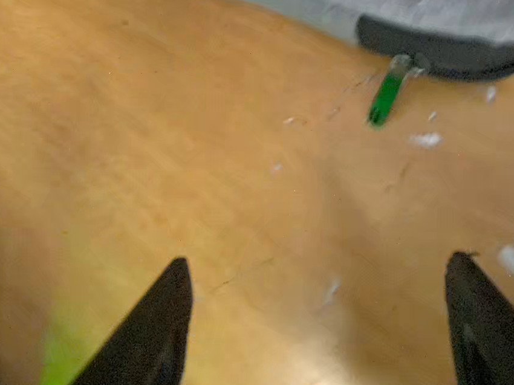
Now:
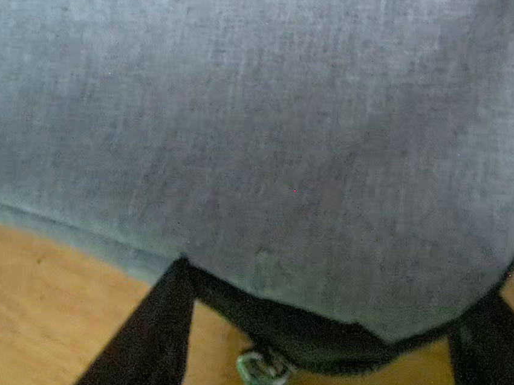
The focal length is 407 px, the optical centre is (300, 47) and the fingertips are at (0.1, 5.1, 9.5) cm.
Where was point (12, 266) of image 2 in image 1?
[209, 7]
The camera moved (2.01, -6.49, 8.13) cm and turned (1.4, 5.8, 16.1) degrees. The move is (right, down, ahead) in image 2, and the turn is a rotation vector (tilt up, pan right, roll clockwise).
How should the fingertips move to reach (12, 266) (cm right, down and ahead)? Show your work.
Match in image 1: (209, 7)
Lens distortion: small, but non-square pixels can throw off triangulation
Estimated depth: about 13.3 cm
Right of the camera: about -9.4 cm
Down from the camera: about 6.7 cm
From the fingertips = (right, down, depth) - fingertips = (-9.4, 6.7, 13.3) - (0.1, 5.1, 9.5) = (-9.5, 1.6, 3.8) cm
Between the fingers? no
